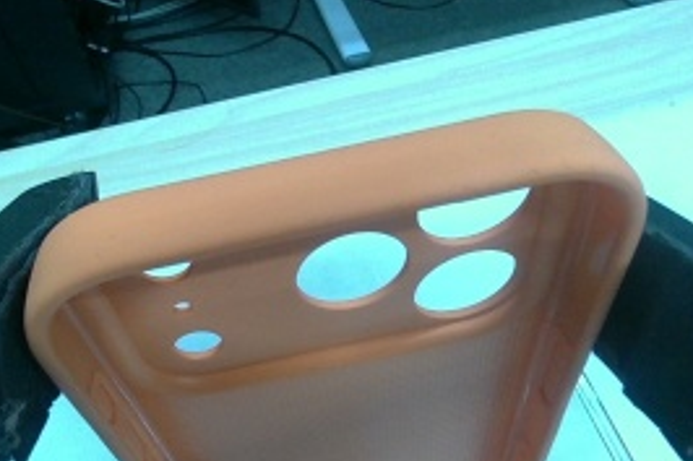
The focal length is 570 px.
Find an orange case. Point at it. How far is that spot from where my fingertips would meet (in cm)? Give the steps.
Where the fingertips would meet: at (324, 206), depth ~ 11.4 cm
Orange case: at (371, 386), depth ~ 9.6 cm
Ahead = object depth - fingertip depth = 9.6 - 11.4 = -1.8 cm
Right of the fingertips ~ 0.7 cm
Down from the fingertips ~ 2.9 cm
Distance = sqrt(ahead**2 + right**2 + down**2) = sqrt((-1.8)**2 + 0.7**2 + 2.9**2) = 3.5 cm
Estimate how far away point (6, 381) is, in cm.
6.9
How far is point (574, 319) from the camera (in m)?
0.084
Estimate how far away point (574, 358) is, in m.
0.087
